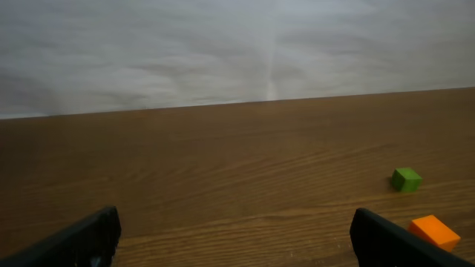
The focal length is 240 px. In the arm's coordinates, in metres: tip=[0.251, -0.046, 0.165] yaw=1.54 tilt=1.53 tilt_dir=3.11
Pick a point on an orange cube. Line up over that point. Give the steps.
Orange cube: at (427, 227)
Spot straight below the gripper: below the picture
Error right in the picture ≈ 0.184 m
Error up in the picture ≈ 0.093 m
Picture right, in the arm's axes = (cos(yaw), sin(yaw)) = (cos(1.54), sin(1.54)) = (0.031, 1.000)
Picture up, in the arm's axes = (-sin(yaw), cos(yaw)) = (-1.000, 0.031)
Move = error right · picture right + error up · picture up = 0.184 · (0.031, 1.000) + 0.093 · (-1.000, 0.031) = (-0.087, 0.187) m
New position = tip + move = (0.251, -0.046) + (-0.087, 0.187) = (0.164, 0.141) m
Length of the move = √((-0.087)² + 0.187²) = 0.206 m
Lined up to begin with (within 0.02 m)? 0.206 ≥ 0.02, so no
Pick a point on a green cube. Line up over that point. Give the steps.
Green cube: at (406, 181)
Spot straight below the gripper: below the picture
Error right in the picture ≈ 0.256 m
Error up in the picture ≈ 0.217 m
Picture right, in the arm's axes = (cos(yaw), sin(yaw)) = (cos(1.54), sin(1.54)) = (0.031, 1.000)
Picture up, in the arm's axes = (-sin(yaw), cos(yaw)) = (-1.000, 0.031)
Move = error right · picture right + error up · picture up = 0.256 · (0.031, 1.000) + 0.217 · (-1.000, 0.031) = (-0.209, 0.263) m
New position = tip + move = (0.251, -0.046) + (-0.209, 0.263) = (0.042, 0.217) m
Length of the move = √((-0.209)² + 0.263²) = 0.336 m
Lined up to begin with (within 0.02 m)? 0.336 ≥ 0.02, so no
